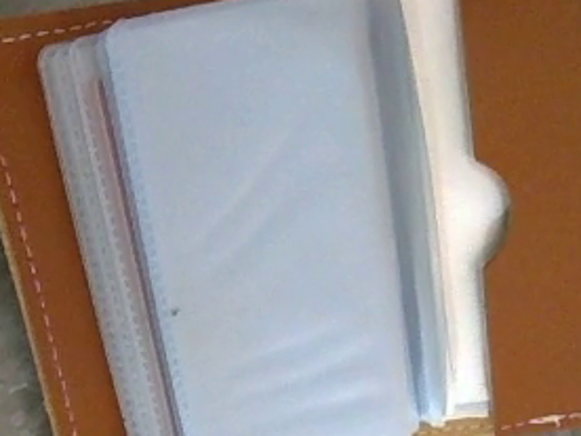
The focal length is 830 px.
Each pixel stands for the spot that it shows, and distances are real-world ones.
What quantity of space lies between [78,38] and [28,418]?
0.07 meters

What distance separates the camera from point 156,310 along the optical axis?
13.4cm

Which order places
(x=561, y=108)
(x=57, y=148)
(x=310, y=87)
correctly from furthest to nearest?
(x=561, y=108), (x=310, y=87), (x=57, y=148)

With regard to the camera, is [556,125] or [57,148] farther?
[556,125]

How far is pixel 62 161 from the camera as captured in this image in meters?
0.13

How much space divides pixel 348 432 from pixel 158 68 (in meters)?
0.08

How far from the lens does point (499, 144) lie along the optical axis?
0.581 feet

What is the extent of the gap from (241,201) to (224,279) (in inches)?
0.53

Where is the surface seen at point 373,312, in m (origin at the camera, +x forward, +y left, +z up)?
(0.165, -0.016, -0.019)

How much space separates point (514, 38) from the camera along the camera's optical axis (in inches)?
6.85

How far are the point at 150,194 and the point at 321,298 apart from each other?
0.04 m

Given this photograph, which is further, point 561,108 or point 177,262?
point 561,108

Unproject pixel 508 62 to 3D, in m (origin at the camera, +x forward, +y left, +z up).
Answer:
(0.175, -0.041, 0.029)

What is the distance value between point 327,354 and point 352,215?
0.087 ft

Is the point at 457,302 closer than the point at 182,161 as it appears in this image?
No

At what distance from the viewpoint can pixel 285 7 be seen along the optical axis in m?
0.14

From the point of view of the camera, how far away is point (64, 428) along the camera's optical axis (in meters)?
0.13

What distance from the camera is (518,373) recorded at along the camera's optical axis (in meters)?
0.19

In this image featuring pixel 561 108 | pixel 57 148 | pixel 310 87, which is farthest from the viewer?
pixel 561 108

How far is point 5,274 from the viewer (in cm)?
13.5

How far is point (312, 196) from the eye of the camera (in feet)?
0.50

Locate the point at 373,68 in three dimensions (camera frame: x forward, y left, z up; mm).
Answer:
(163, -15, 27)
